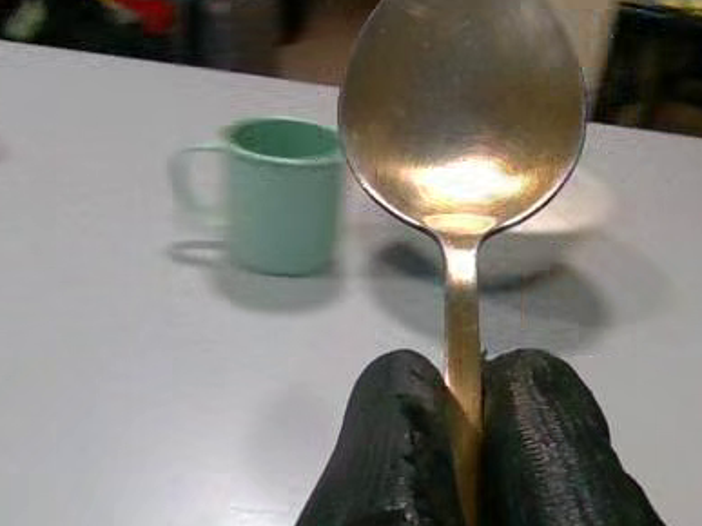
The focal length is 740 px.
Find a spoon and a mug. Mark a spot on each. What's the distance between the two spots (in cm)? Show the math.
Spoon: at (463, 97), depth ~ 13.0 cm
Mug: at (278, 218), depth ~ 43.3 cm
Gap in the image plane ~ 8.5 cm
Depth gap = 43.3 - 13.0 = 30.3 cm
Straight-line distance = sqrt(gap in the image plane**2 + depth gap**2) = sqrt(8.5**2 + 30.3**2) = 31.5 cm
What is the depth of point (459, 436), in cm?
8.4
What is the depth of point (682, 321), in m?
0.471
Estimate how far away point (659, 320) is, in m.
0.469
